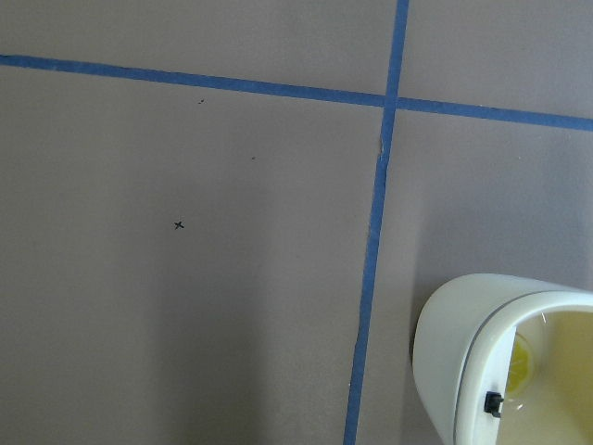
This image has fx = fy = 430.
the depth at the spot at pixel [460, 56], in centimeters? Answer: 36.1 centimeters.
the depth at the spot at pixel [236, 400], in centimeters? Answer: 36.6 centimeters.
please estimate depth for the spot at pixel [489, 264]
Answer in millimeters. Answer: 363 millimeters.
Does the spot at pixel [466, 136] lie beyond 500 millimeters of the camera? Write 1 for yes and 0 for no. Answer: 0
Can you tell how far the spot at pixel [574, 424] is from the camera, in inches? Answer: 12.8 inches.
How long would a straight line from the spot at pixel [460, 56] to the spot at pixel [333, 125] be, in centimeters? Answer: 12.3 centimeters.
